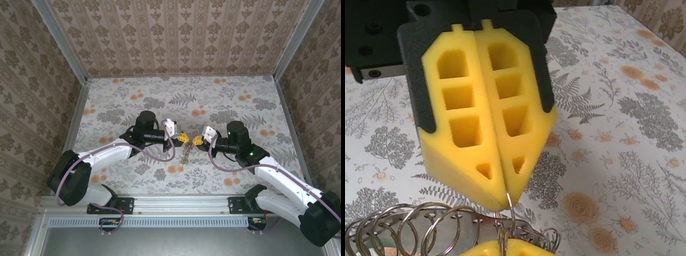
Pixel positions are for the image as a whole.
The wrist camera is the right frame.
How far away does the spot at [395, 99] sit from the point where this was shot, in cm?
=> Close to 41.2 centimeters.
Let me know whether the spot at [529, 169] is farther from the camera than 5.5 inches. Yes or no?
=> No
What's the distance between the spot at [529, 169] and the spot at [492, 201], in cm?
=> They're about 1.7 centimeters apart.
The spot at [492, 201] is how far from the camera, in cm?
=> Approximately 10.0 centimeters.
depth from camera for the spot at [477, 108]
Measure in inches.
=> Roughly 4.0 inches.
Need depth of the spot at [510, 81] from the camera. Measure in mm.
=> Somewhere near 109 millimeters.
